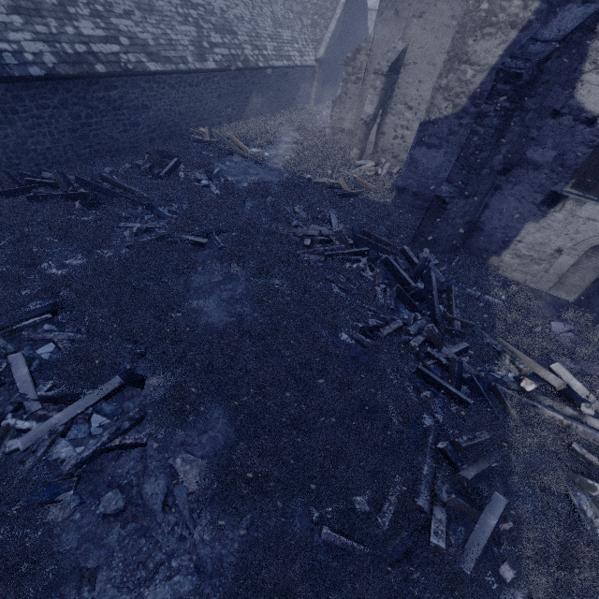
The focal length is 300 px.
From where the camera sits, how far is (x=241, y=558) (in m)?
3.64

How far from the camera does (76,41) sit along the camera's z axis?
9.43 metres

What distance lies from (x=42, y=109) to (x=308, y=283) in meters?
9.61

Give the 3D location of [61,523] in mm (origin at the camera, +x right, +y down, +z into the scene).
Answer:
(-2970, 2795, 3734)

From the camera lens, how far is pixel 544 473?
16.3 feet

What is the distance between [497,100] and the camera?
271 inches

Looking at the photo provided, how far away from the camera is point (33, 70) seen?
27.3 ft

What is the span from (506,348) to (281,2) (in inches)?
1033

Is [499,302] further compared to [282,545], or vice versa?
[499,302]

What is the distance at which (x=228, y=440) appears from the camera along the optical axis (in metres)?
4.80

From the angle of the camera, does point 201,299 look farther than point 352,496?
Yes

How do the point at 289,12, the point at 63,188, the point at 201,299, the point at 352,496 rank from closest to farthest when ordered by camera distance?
the point at 352,496, the point at 201,299, the point at 63,188, the point at 289,12

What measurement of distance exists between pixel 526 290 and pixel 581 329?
5.20ft

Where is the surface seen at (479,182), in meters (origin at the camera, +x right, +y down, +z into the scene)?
(4.89, -3.16, 8.12)

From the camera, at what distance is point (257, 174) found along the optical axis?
42.1ft

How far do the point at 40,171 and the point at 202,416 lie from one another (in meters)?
9.66

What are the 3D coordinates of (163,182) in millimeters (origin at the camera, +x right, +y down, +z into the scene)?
(-4703, -4024, 10344)

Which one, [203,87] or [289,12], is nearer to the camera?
[203,87]

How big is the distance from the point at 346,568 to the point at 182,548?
2055mm

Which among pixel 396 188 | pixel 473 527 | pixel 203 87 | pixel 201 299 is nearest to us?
pixel 473 527

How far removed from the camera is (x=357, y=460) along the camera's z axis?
15.1 ft

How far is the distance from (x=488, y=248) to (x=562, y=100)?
3.94 meters

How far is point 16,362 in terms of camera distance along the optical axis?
505cm
